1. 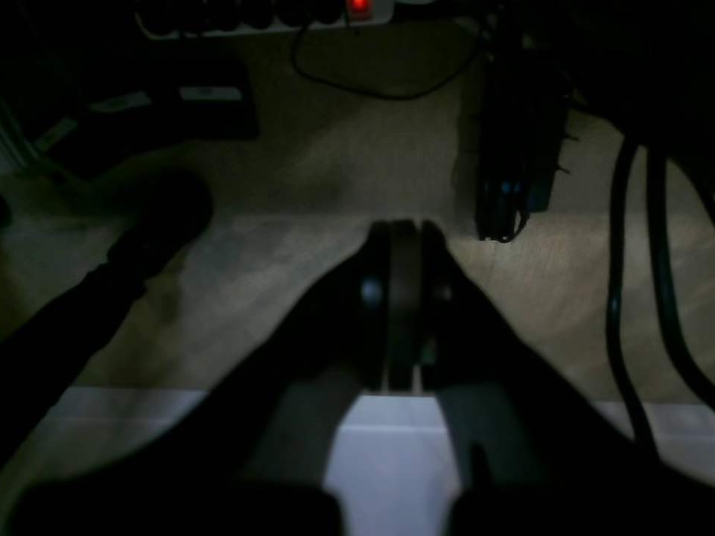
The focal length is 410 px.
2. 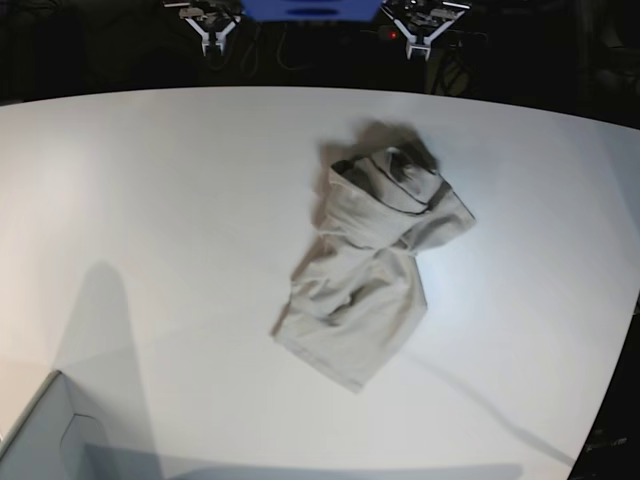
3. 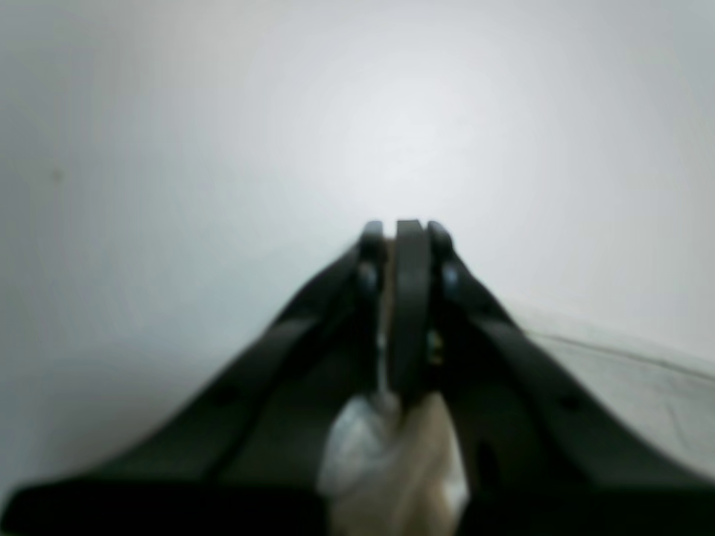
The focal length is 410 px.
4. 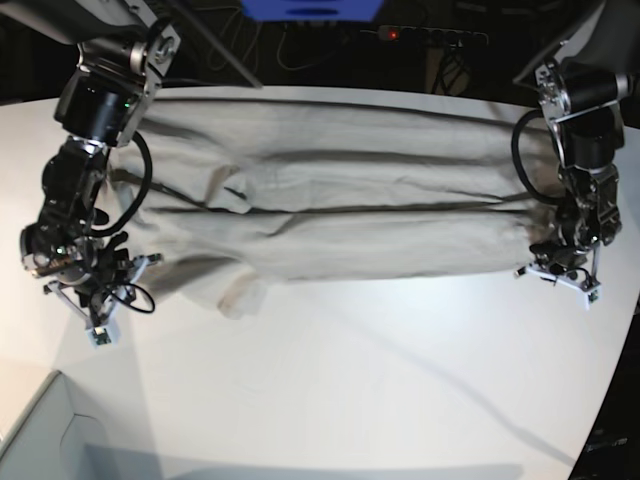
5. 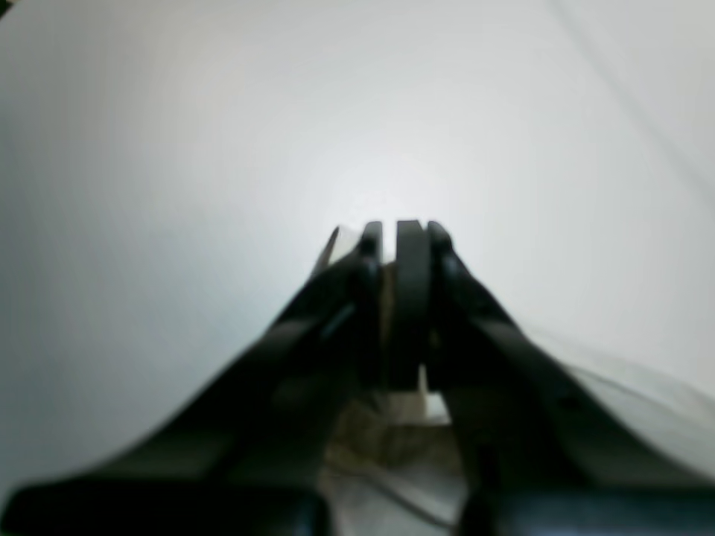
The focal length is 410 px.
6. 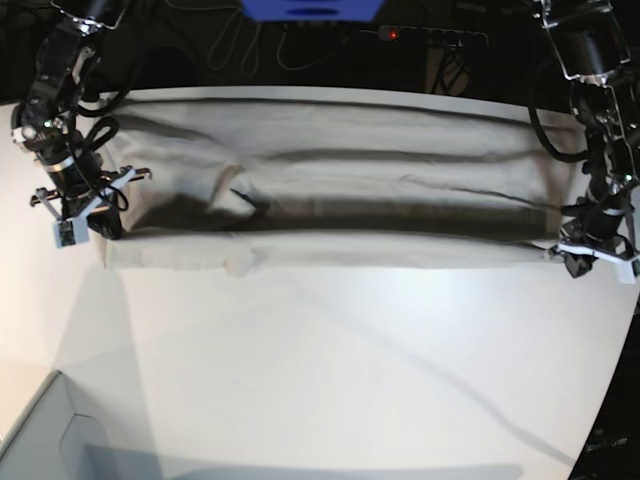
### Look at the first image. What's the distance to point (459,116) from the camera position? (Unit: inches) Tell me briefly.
Point (459,116) appears at a camera distance of 25.2 inches.

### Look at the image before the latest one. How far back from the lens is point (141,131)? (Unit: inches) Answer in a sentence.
From where the picture was taken, point (141,131) is about 8.6 inches away.

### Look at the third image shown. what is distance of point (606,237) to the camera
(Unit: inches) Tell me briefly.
Along the camera's viewing axis, point (606,237) is 4.9 inches out.

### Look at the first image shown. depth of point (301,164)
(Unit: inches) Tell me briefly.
The camera is separated from point (301,164) by 28.7 inches.

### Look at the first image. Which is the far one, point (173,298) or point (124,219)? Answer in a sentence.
Of the two, point (173,298) and point (124,219), the farther is point (173,298).

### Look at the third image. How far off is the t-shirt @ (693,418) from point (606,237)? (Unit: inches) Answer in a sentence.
The distance of point (606,237) from the t-shirt @ (693,418) is about 2.6 inches.

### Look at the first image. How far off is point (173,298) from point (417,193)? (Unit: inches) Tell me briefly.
The 3D distance between point (417,193) and point (173,298) comes to 24.9 inches.

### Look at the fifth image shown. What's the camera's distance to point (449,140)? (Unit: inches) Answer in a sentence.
The distance from the camera to point (449,140) comes out to 9.9 inches.

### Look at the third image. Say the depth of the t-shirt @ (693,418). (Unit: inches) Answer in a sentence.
The camera sees the t-shirt @ (693,418) at a depth of 4.7 inches.

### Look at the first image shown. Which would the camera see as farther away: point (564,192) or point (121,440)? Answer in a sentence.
Between point (564,192) and point (121,440), the one lying at greater depth is point (121,440).

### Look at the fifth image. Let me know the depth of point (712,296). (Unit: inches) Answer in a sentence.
The distance from the camera to point (712,296) comes out to 9.6 inches.

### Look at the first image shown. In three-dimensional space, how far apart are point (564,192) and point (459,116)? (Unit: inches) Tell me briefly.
As the crow flies, point (564,192) to point (459,116) is 9.7 inches.

